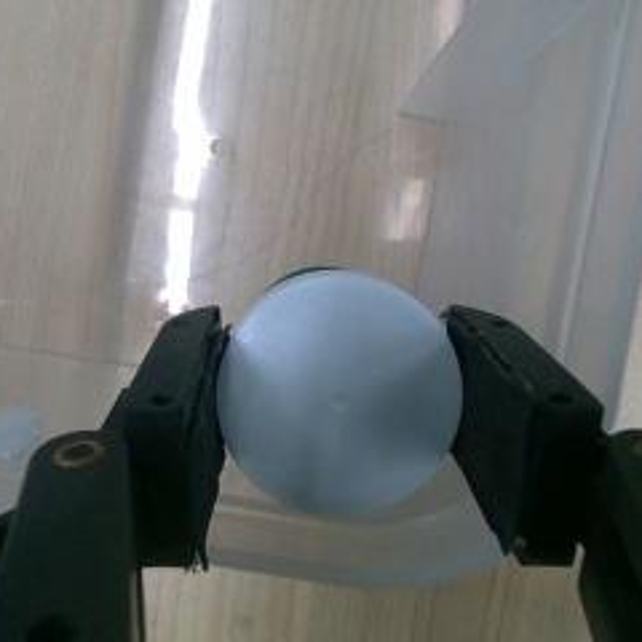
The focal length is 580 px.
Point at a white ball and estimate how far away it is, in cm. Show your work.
Position in the image: (341, 394)
Endpoints: (224, 355), (453, 431)
Apparent span = √((453 - 224)² + (431 - 355)²) = 241 px
True span ≈ 3.8 cm
Depth = focal length × true span / apparent span = 580 × 3.8 / 241 = 9.1 cm
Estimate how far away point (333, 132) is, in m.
0.18
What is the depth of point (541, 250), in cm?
18.3
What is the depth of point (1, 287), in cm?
18.2
